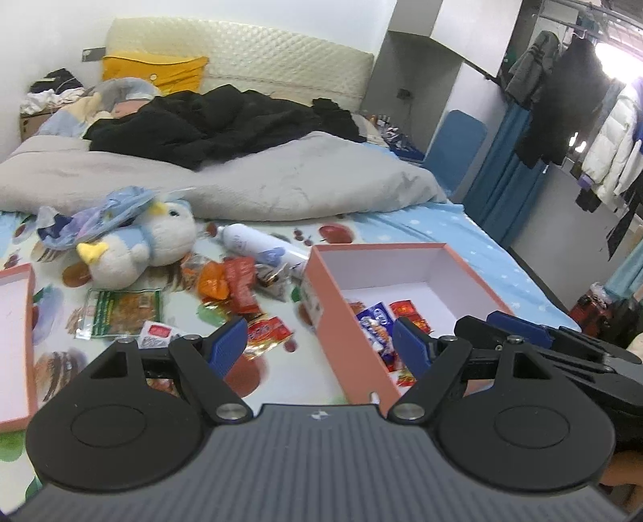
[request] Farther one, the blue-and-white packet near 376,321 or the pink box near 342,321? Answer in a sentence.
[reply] That would be the blue-and-white packet.
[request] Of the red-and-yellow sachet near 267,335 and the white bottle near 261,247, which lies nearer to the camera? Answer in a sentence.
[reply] Pretty sure it's the red-and-yellow sachet.
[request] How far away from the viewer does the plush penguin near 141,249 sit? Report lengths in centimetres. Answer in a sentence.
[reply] It's 42.3 cm away.
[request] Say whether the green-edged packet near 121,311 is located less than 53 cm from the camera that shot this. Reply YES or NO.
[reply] YES
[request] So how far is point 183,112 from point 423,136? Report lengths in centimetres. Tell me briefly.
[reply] ~181.4 cm
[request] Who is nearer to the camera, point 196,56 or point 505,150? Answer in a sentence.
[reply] Point 196,56 is nearer.
